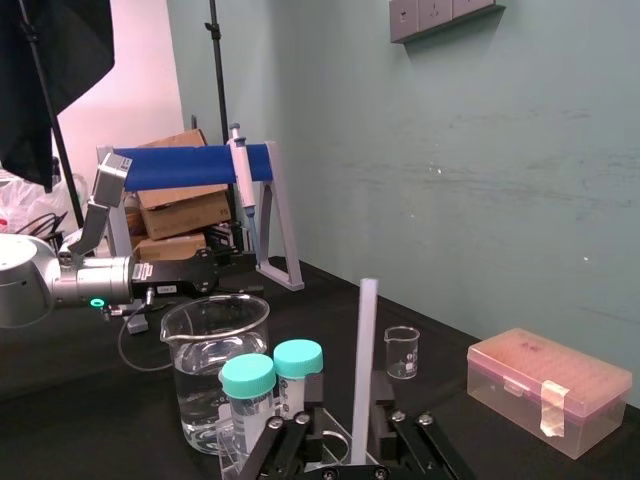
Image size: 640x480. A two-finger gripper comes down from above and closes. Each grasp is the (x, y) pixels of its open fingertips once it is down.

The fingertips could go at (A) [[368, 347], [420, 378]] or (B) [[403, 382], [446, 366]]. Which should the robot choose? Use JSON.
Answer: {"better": "A", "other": "misses"}

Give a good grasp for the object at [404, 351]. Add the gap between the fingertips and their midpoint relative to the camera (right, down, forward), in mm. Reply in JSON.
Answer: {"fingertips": [[375, 355], [427, 358]], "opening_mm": 60, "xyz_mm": [90, 129, 458]}

